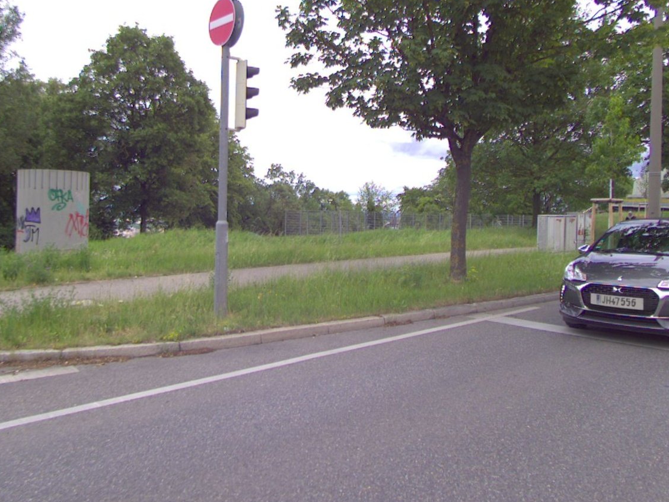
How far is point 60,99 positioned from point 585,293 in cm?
3177

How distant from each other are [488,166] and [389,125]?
91.6 feet

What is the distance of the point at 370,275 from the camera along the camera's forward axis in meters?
10.4

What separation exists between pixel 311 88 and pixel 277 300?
5292 mm

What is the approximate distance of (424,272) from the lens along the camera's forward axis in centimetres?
1101

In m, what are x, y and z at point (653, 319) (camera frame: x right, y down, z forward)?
(3.62, 0.74, 7.33)

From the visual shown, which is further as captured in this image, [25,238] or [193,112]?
[193,112]

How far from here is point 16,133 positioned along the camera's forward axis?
3479cm

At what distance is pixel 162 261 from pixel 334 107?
15.7 feet

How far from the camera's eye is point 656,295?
24.0ft

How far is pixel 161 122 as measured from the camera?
103 ft

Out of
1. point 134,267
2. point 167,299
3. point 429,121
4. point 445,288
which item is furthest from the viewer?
point 429,121

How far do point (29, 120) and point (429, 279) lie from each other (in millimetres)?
32648

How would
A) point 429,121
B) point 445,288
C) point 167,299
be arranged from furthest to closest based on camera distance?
point 429,121, point 445,288, point 167,299

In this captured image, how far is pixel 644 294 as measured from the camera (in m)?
7.22

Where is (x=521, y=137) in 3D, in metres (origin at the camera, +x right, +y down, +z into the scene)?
(9.73, -5.77, 32.04)

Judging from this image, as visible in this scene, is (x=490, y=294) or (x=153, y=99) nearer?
(x=490, y=294)

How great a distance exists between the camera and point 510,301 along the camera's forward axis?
9961 millimetres

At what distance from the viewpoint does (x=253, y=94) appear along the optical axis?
24.5 ft

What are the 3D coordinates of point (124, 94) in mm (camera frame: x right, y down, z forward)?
(-11669, -8348, 31149)

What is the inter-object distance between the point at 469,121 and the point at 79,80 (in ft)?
104

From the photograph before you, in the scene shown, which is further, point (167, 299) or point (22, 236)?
point (22, 236)

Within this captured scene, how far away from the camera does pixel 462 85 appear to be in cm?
1225
